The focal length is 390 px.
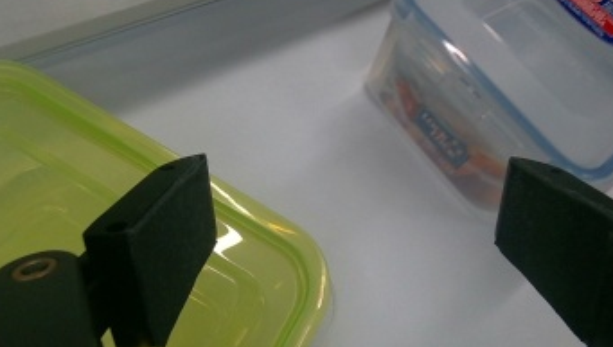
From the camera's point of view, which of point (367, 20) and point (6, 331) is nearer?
point (6, 331)

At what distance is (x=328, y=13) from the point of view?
0.828 feet

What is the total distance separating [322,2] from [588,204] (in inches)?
8.64

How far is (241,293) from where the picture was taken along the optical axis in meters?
0.166

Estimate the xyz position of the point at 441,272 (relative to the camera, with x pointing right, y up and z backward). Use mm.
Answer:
(67, -49, -187)

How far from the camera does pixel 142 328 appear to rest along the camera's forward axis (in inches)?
2.96

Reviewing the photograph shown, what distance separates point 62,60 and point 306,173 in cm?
13.4

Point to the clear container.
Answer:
(534, 72)

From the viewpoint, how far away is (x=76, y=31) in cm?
20.2

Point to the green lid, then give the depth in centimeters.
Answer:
(40, 180), 17.3 centimeters

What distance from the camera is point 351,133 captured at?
21.4 centimetres

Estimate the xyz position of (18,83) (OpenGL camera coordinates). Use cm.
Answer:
(-13.1, 4.1, -18.7)

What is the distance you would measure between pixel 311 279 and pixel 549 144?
0.112 metres

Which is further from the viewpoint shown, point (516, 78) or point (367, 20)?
point (367, 20)

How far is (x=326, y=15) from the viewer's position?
0.252 m

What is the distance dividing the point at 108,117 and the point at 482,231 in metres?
0.195

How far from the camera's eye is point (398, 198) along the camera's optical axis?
0.660ft

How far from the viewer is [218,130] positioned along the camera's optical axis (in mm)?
201

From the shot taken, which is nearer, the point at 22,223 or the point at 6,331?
the point at 6,331
